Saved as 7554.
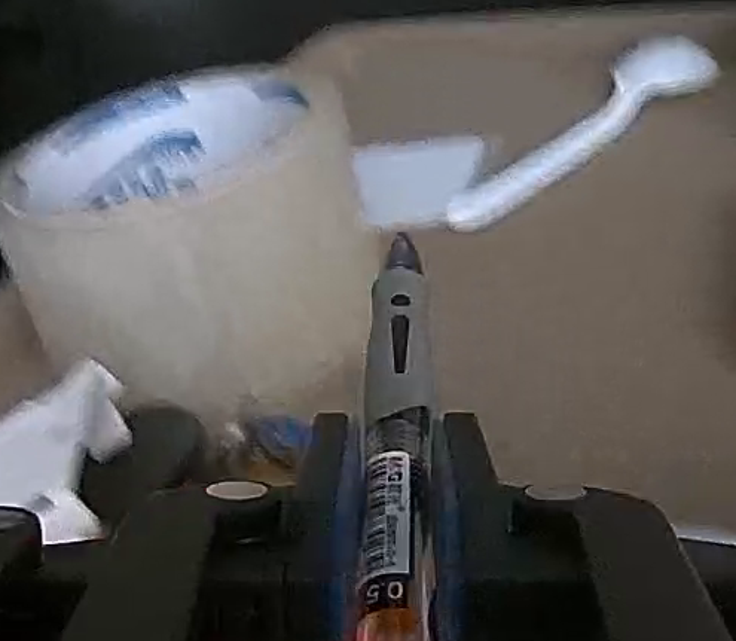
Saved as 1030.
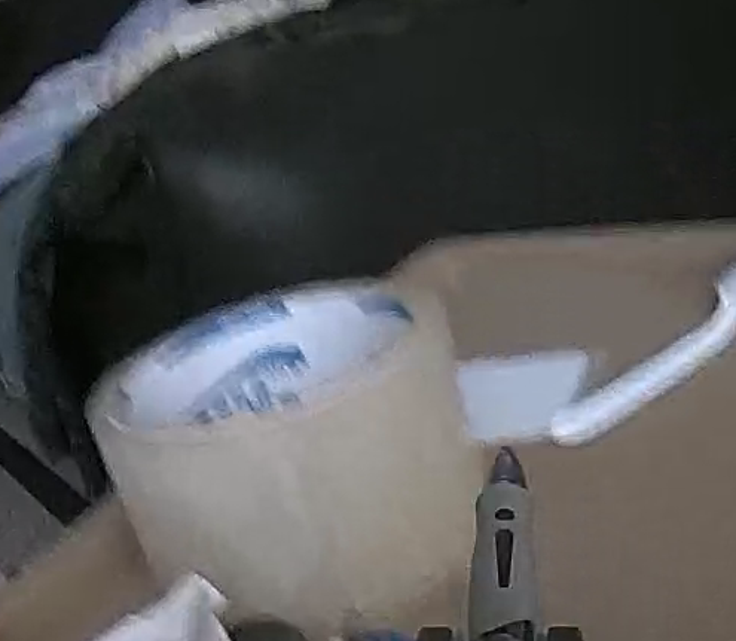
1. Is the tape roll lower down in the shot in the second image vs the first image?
yes
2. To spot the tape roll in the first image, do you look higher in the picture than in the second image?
yes
